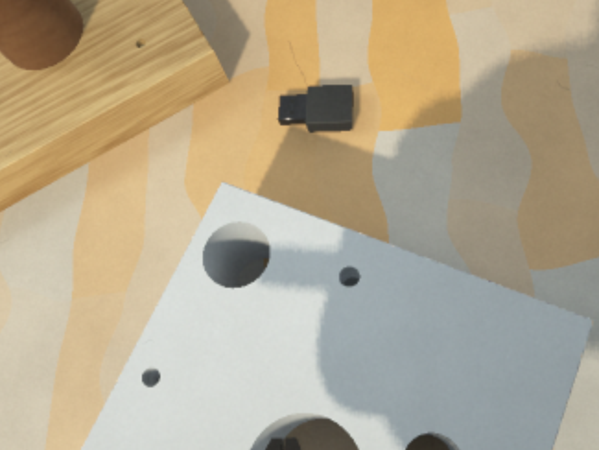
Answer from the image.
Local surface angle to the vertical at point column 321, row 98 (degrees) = 90
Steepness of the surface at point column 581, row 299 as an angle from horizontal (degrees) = 0
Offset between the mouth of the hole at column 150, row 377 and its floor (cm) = 1
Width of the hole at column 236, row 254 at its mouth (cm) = 2
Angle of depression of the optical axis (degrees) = 67
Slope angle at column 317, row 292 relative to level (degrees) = 0
